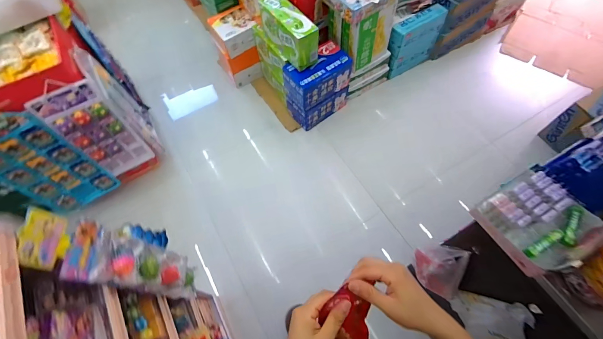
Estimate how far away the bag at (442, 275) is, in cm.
100.8
